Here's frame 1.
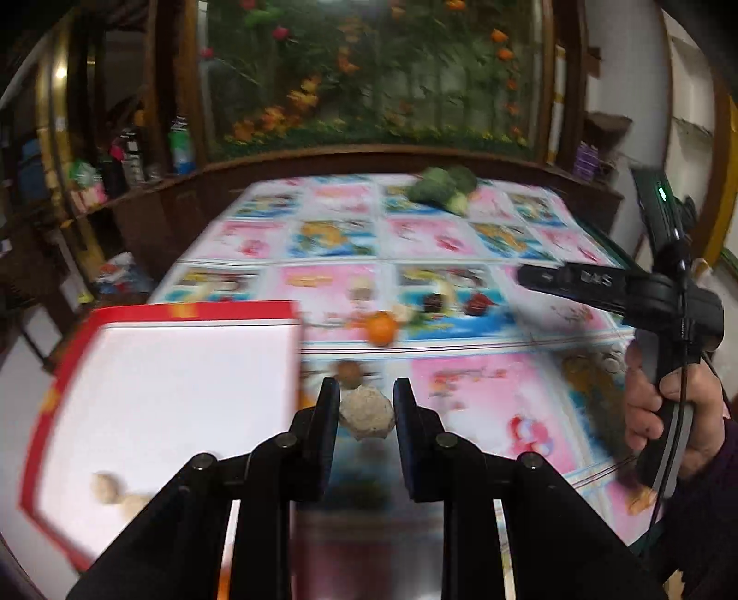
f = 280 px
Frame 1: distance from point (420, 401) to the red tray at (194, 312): 230 mm
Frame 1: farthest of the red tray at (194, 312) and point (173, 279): Point (173, 279)
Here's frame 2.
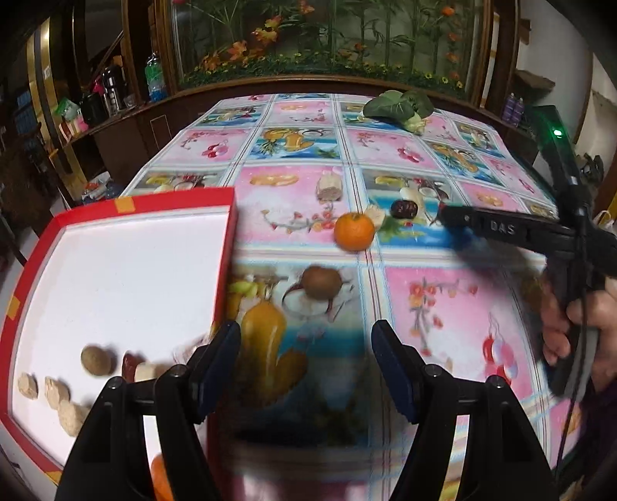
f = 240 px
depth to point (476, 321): 145 mm
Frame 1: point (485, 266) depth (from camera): 352 mm
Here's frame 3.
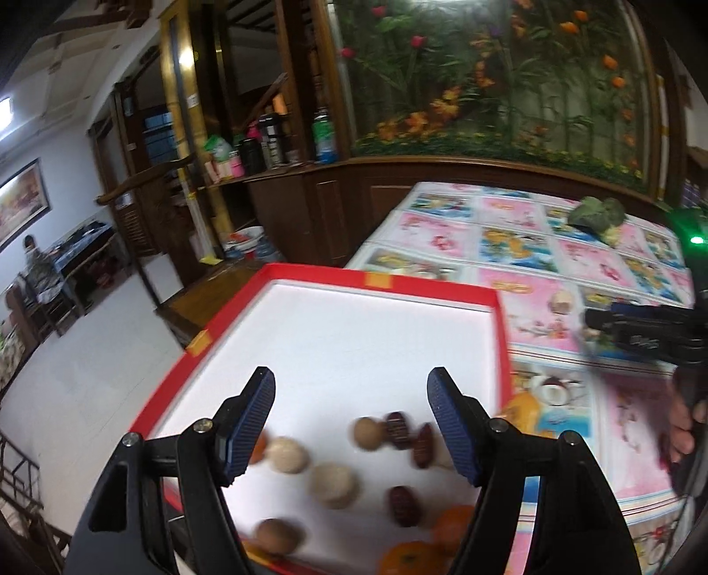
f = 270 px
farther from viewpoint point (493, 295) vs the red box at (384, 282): The red box at (384, 282)
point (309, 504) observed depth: 134 mm
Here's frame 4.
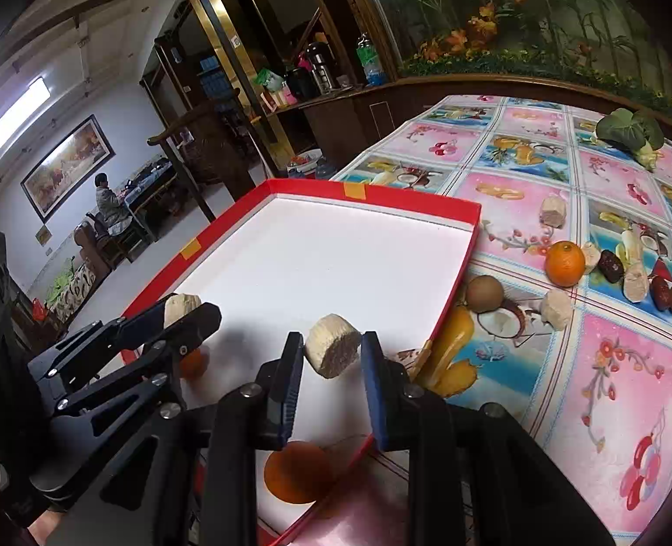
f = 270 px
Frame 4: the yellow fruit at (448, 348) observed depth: 146 mm
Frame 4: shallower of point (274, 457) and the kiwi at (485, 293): Point (274, 457)
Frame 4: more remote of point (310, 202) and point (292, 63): Point (292, 63)
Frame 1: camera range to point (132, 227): 1124 mm
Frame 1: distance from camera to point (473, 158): 1161 mm
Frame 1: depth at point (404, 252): 378 mm
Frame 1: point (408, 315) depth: 283 mm
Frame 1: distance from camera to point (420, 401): 210 mm
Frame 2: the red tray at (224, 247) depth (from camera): 155 mm
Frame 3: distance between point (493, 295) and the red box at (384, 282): 113 mm
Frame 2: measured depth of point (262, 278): 172 mm
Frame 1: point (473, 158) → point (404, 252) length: 1124 mm
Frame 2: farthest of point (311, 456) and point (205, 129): Point (205, 129)
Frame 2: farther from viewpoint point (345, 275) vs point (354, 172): Point (354, 172)
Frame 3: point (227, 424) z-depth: 71 mm
